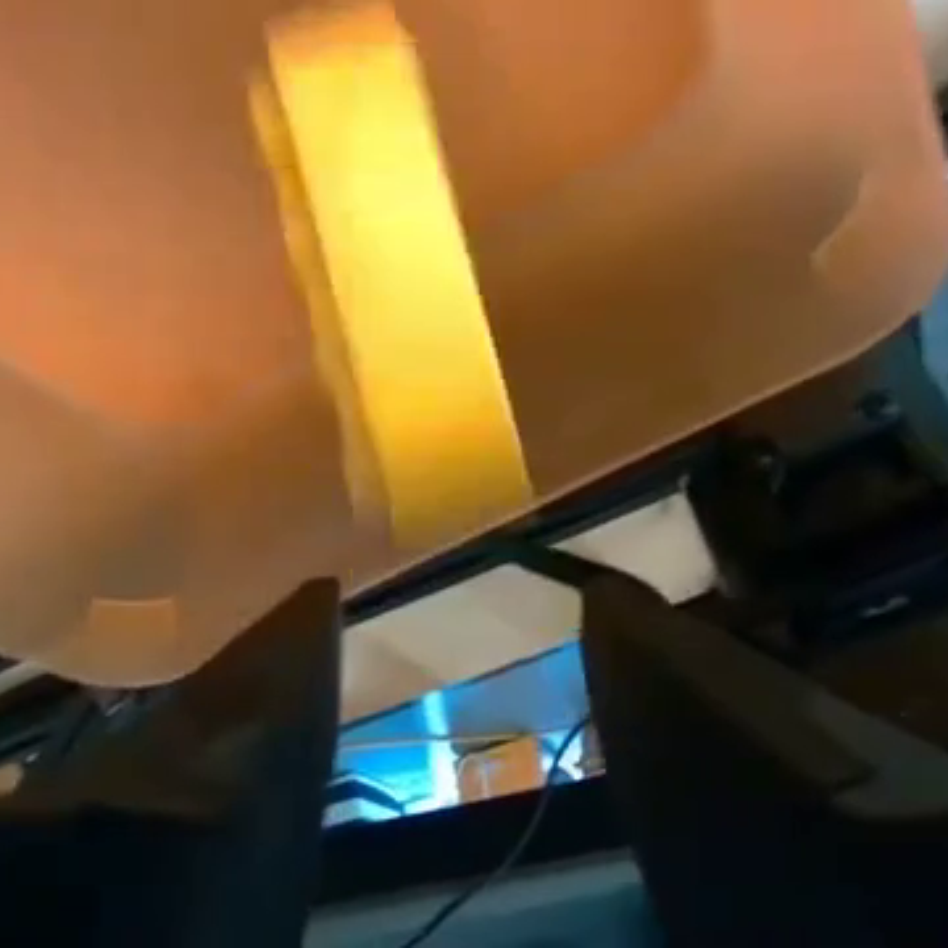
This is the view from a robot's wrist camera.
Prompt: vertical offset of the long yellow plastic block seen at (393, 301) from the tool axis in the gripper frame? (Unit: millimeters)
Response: up by 39 mm

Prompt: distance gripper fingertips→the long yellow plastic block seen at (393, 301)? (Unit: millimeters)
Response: 41 mm

